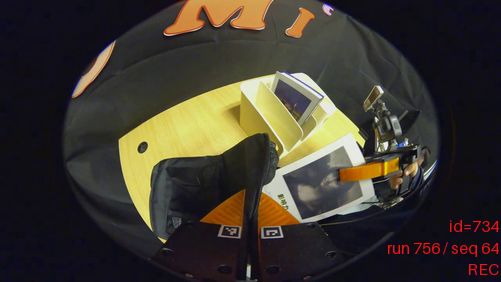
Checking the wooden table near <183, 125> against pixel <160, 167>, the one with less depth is pixel <160, 167>.
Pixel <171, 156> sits 37 centimetres from the camera.
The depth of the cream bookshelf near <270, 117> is 41 centimetres.
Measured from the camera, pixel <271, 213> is 9 centimetres away.
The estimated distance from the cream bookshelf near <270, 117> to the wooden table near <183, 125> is 33 centimetres.
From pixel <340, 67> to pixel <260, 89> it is 72 centimetres.
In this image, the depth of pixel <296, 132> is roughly 34 centimetres.
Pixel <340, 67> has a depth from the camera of 53 centimetres.
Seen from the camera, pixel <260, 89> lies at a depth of 37 centimetres.
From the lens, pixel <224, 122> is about 47 centimetres away.
